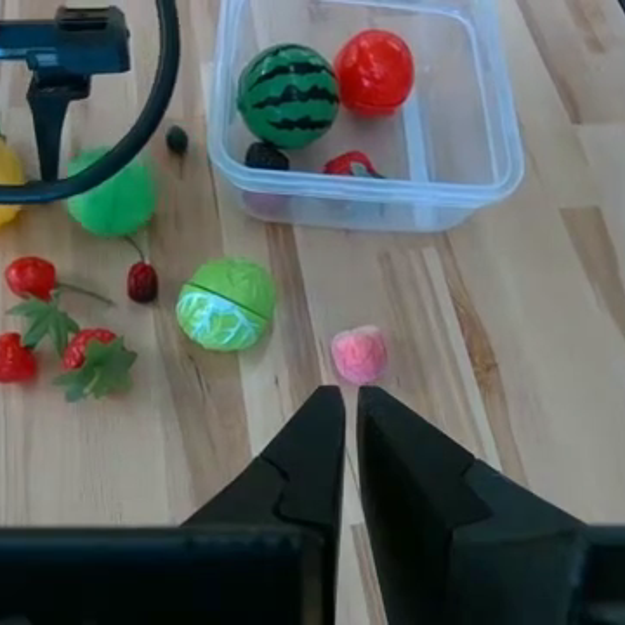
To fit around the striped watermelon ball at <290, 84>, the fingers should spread 6.0 centimeters.
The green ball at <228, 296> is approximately 5.1 centimeters in width.
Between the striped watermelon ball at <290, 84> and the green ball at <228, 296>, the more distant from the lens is the striped watermelon ball.
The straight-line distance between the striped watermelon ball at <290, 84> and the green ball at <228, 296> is 13.6 centimeters.
